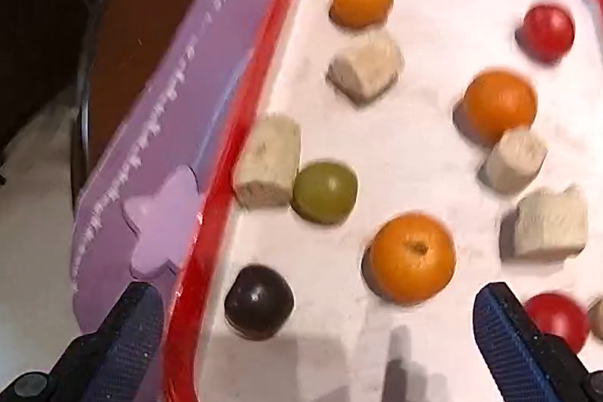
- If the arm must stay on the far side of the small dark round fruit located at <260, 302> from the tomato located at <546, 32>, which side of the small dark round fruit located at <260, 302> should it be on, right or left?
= left
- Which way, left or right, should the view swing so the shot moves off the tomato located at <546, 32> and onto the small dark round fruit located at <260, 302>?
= left
